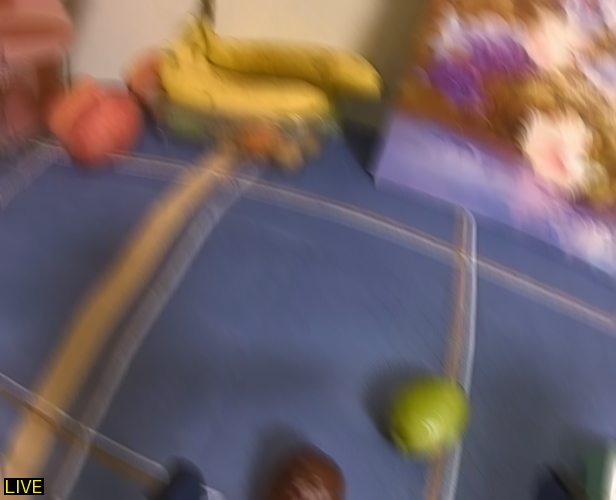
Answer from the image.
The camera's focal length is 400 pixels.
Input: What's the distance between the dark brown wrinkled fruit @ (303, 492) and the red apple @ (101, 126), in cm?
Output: 33.4 cm
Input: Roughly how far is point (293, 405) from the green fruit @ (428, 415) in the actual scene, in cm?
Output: 7.3 cm
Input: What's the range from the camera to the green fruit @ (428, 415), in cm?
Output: 17.5 cm
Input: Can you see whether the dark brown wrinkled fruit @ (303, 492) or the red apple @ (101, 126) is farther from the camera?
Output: the red apple
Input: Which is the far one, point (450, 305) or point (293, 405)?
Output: point (450, 305)
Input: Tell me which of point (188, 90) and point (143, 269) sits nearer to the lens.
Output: point (143, 269)
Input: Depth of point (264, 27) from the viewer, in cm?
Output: 37.6 cm
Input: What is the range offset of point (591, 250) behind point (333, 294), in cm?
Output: 6.3 cm
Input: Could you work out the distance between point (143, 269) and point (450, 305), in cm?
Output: 21.4 cm
